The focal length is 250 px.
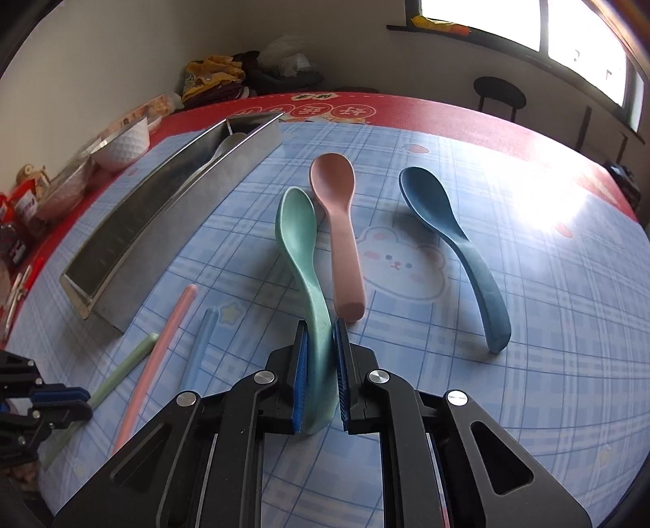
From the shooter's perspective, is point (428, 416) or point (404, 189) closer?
point (428, 416)

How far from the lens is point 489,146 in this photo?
25.2 centimetres

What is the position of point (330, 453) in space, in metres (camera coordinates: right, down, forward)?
(0.005, 0.084, 0.092)

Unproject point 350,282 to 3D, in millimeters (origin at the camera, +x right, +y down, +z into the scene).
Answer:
(16, 6, 130)

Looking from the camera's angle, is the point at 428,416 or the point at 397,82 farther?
the point at 397,82

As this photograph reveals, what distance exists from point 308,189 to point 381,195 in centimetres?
6.2

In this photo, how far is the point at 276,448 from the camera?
0.095 metres

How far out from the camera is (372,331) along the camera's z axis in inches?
5.04

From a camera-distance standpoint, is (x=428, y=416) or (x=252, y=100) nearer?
(x=428, y=416)

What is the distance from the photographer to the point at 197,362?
12.2cm

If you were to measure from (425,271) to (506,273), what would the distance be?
2.45 inches

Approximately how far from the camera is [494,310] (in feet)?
0.353

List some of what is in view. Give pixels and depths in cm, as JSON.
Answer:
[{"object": "pink spoon", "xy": [337, 211], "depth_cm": 16.2}, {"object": "white bowl", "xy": [122, 146], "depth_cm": 32.1}, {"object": "green spoon", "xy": [299, 228], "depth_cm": 15.4}, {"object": "blue spoon", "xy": [447, 228], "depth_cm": 15.0}]

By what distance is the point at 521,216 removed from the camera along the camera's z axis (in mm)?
168

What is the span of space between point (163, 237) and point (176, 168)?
0.126 m

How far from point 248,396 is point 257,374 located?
0.012 metres

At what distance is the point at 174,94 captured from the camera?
602 millimetres

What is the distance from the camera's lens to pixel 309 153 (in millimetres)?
254
